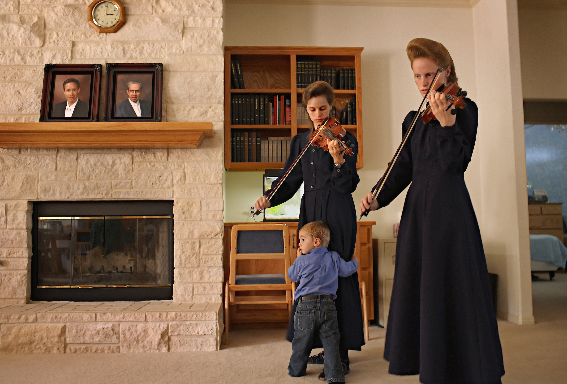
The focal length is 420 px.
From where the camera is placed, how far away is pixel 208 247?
2.80 meters

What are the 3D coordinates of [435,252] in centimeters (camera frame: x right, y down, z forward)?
(43, 17, 118)

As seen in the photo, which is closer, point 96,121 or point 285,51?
point 96,121

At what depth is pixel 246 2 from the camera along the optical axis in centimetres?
371

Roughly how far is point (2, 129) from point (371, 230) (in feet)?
8.26

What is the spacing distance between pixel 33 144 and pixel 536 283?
5503mm

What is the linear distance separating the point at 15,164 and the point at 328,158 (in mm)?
2128

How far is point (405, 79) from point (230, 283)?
2.39 metres

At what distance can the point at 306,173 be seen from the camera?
2.09m

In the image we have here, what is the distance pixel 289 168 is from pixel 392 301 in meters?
0.98

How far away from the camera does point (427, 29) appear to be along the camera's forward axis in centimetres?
382

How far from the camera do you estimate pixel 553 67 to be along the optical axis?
12.4 feet

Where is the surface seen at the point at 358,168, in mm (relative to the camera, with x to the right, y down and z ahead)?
(632, -199, 3561)

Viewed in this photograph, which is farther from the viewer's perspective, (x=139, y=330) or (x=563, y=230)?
(x=563, y=230)

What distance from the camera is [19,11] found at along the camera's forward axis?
2832 mm

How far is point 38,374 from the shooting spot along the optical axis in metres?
2.11

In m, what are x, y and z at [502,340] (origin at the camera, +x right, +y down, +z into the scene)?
(1.36, 0.92, 2.61)

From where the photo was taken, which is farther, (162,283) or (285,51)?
(285,51)

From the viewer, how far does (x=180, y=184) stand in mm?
2826

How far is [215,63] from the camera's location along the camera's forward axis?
2895mm

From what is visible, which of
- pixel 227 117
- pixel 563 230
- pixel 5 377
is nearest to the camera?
pixel 5 377

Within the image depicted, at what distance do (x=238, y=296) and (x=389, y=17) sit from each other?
9.11 feet

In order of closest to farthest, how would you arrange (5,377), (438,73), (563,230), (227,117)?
(438,73), (5,377), (227,117), (563,230)
